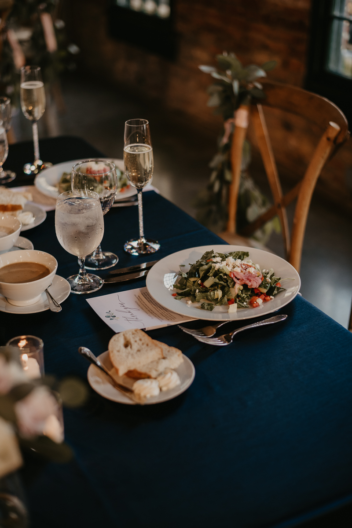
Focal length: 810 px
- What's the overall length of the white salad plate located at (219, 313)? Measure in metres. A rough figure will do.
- Maybe 0.3 metres.
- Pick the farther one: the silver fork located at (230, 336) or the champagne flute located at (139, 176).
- Farther: the champagne flute
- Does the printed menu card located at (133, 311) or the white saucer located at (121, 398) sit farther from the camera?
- The printed menu card sits farther back.
